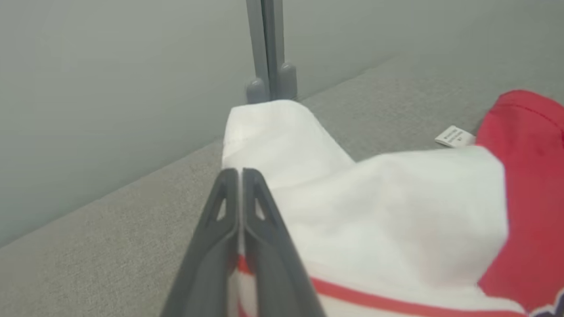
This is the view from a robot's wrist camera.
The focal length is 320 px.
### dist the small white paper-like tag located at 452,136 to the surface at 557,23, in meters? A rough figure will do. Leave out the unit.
0.33

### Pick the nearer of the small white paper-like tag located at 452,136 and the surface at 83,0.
small white paper-like tag located at 452,136

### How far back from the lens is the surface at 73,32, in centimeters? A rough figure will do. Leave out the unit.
37

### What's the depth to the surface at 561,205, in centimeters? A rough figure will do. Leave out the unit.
22

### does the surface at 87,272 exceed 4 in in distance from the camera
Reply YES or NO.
YES.

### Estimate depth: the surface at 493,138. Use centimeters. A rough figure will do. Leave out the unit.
26

